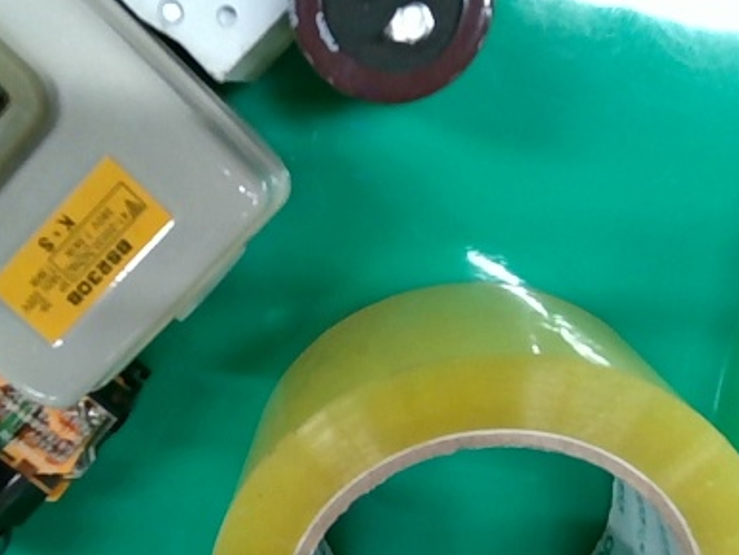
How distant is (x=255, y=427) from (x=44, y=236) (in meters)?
0.082

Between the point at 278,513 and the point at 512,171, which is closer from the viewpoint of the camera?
the point at 278,513

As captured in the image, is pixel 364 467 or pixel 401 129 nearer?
pixel 364 467

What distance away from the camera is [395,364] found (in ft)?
0.429

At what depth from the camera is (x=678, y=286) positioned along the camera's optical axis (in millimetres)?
175

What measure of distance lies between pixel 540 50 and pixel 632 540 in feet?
0.373

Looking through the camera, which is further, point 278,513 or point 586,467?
point 586,467

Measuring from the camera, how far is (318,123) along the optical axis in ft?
0.539

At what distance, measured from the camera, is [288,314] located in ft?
0.574

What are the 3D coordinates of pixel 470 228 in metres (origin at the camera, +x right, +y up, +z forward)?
(0.023, 0.011, 0.171)

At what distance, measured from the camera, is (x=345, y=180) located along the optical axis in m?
0.167

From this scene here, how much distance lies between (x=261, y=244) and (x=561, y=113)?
73 millimetres

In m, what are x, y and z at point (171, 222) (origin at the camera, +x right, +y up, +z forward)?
(-0.032, 0.009, 0.118)

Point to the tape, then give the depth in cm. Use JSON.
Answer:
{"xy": [504, 519], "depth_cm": 19.0}

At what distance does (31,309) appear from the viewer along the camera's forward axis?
0.119 meters

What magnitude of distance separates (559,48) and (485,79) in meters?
0.017

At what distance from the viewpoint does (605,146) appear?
16.7 centimetres

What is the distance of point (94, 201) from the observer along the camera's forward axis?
116mm
